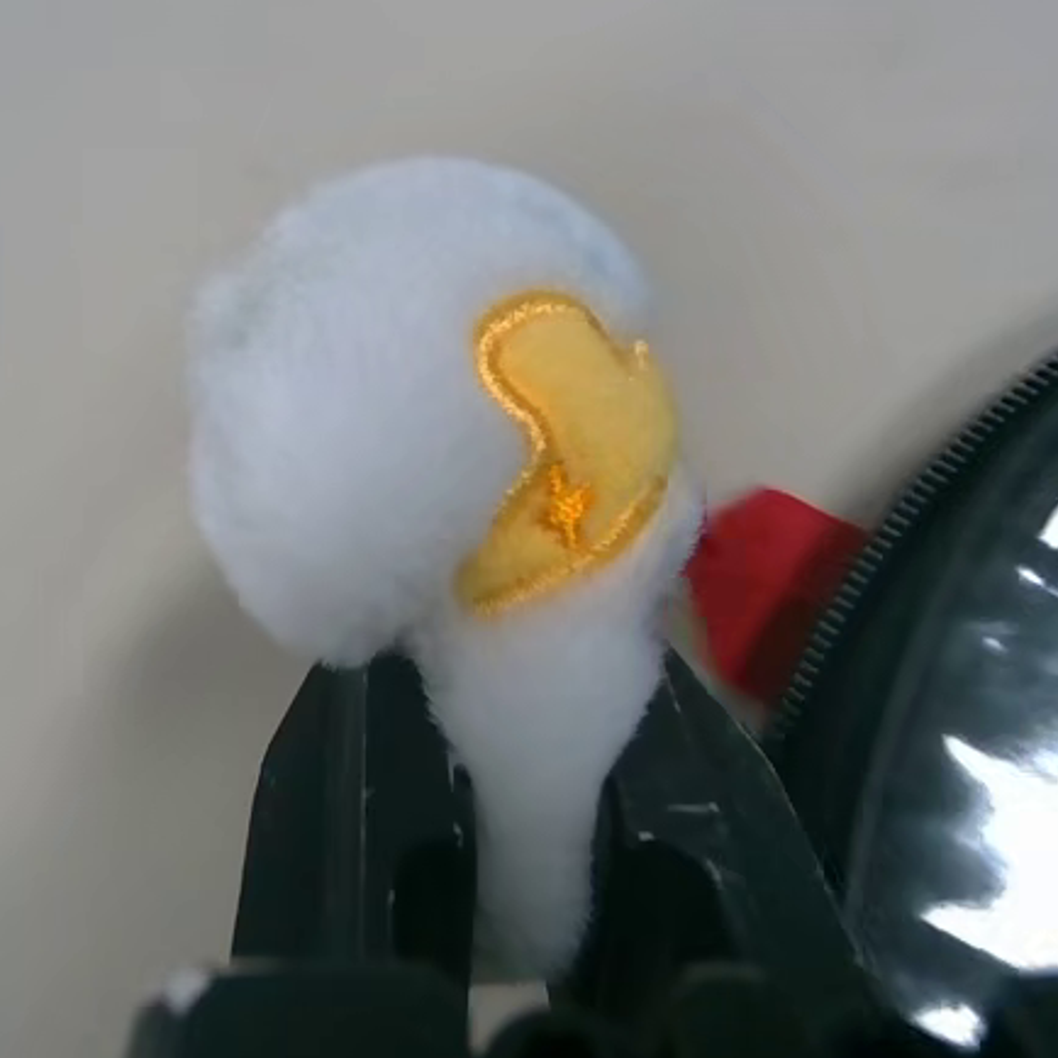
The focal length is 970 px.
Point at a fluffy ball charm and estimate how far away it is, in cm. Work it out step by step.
Position in the image: (435, 464)
Endpoints: (322, 657), (676, 424)
Apparent size = sqrt((676 - 322)^2 + (657 - 424)^2) = 424 px
Actual size ≈ 3.3 cm
Distance = focal length * actual size / apparent size = 970 * 3.3 / 424 = 7.5 cm
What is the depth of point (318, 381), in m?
0.07
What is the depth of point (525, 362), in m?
0.07
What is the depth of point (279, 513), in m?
0.07
